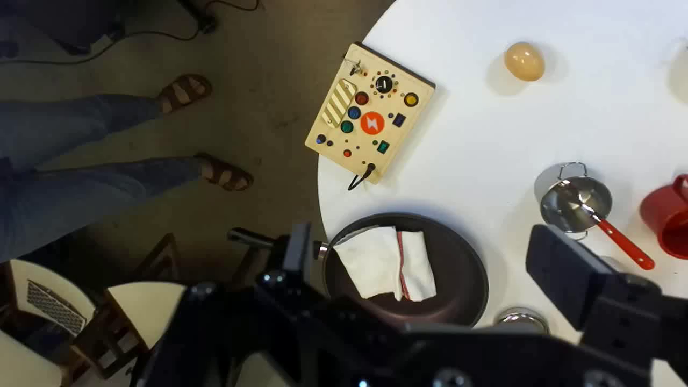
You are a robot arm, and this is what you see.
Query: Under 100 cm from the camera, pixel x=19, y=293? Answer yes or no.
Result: no
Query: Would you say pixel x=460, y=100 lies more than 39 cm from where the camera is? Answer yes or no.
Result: yes
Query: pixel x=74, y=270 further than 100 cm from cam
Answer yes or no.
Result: yes
